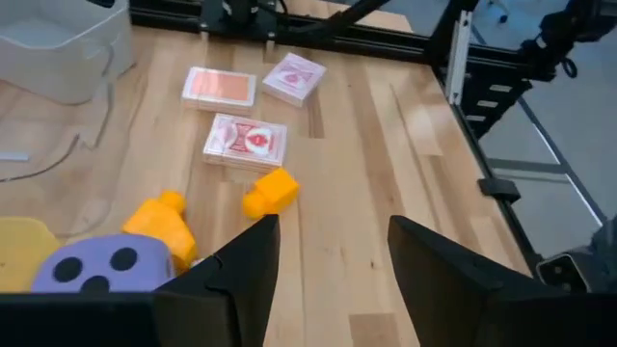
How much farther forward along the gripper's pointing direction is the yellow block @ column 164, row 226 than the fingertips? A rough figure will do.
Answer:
15 cm or so.
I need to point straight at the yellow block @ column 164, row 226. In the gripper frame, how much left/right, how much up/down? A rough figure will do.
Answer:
Go 14 cm left and 8 cm down.
